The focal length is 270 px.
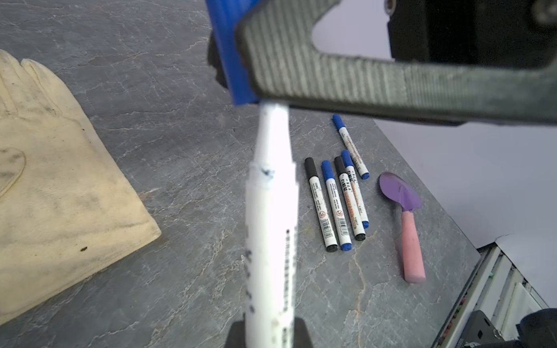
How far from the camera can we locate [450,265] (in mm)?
458

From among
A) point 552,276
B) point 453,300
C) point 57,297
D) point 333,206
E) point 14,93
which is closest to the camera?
point 57,297

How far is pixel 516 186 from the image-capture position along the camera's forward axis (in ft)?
1.74

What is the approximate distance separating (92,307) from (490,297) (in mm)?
573

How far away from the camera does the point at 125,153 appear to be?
0.28 metres

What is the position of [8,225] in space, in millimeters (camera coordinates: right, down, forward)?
(-207, 37, 192)

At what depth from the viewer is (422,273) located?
0.37 meters

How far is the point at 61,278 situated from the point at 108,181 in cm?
9.0

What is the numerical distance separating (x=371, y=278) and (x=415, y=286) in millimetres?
82

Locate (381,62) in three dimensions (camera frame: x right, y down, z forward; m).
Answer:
(0.021, -0.022, 0.059)

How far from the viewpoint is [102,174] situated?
24.9 cm

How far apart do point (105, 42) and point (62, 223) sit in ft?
0.83

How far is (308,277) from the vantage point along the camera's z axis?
0.31m

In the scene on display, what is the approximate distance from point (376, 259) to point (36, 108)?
1.395 ft

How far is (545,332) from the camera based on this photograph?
281 millimetres

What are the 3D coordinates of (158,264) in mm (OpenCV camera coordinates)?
(-110, 77, 235)

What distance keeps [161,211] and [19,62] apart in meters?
0.22

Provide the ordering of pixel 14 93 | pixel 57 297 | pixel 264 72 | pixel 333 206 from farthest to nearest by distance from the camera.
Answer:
1. pixel 333 206
2. pixel 14 93
3. pixel 57 297
4. pixel 264 72

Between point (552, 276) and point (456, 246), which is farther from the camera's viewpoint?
point (552, 276)

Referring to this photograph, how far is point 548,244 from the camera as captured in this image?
0.53 metres

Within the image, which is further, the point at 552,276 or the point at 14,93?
the point at 552,276

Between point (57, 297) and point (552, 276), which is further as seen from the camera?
point (552, 276)

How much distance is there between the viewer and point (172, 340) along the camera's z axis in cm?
20.9
